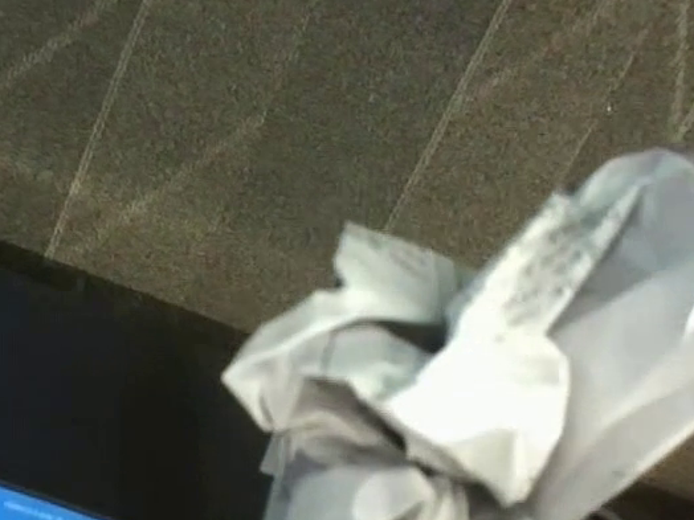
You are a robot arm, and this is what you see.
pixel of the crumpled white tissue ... <454, 396>
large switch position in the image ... not in frame
